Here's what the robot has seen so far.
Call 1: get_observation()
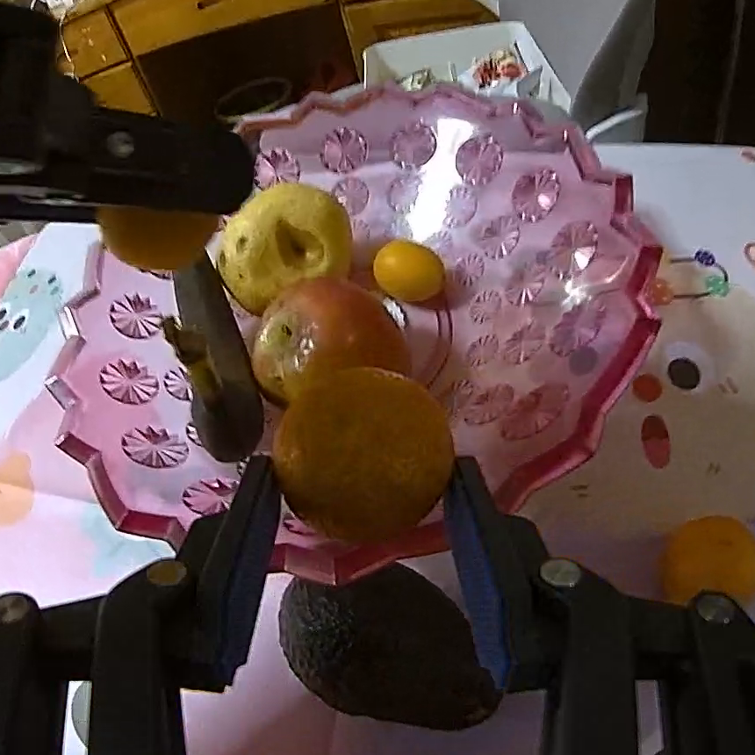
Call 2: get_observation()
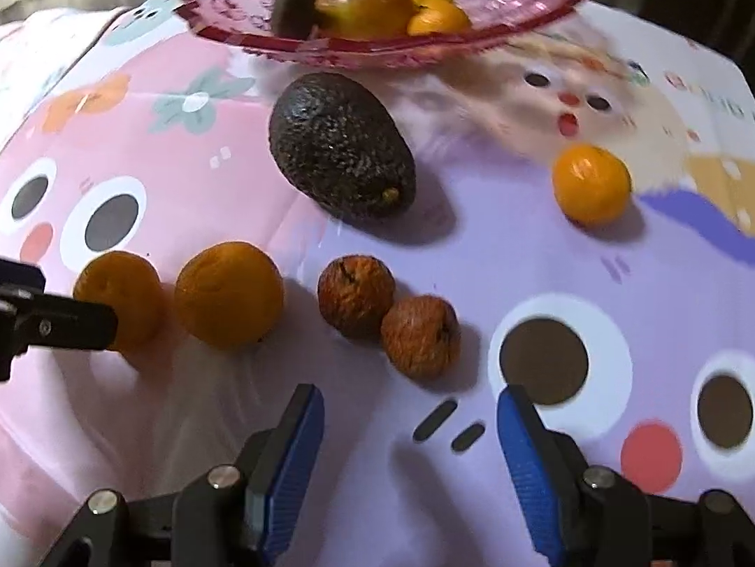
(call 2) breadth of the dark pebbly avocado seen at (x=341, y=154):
5.3 centimeters
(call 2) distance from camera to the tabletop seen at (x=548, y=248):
19.9 centimeters
